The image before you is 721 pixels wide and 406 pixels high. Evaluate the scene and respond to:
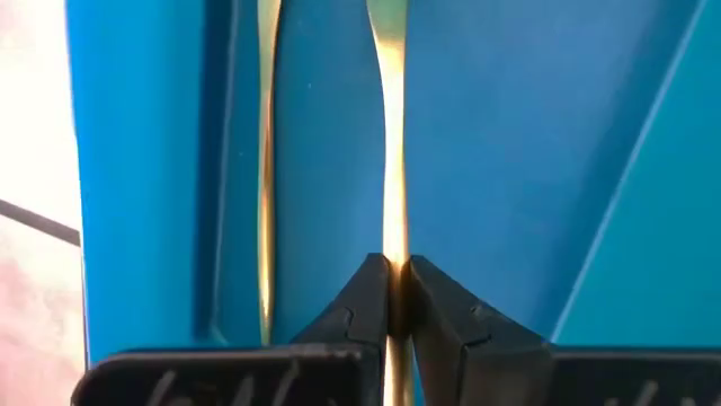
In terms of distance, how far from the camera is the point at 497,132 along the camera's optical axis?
0.14m

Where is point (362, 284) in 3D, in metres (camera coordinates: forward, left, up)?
(0.083, 0.000, -0.018)

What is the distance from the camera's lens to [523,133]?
13.8 cm

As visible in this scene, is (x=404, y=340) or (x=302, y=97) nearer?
(x=404, y=340)

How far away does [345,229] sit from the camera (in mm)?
167

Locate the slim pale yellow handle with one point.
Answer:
[394, 220]

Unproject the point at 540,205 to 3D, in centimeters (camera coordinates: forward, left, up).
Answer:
(14.4, -7.0, 0.0)

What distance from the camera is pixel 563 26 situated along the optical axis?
0.12 meters

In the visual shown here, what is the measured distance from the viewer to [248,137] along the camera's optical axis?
16.2 cm

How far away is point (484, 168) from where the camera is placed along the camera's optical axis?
0.14 m

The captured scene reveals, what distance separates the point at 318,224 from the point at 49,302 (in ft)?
6.59

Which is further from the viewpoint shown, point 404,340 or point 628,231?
point 628,231

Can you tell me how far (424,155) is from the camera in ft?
0.49

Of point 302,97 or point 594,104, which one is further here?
point 302,97

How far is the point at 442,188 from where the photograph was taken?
152 millimetres

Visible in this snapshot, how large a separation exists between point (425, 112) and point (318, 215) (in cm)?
6.6

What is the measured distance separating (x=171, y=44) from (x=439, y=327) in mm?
130

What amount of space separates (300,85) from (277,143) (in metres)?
0.03
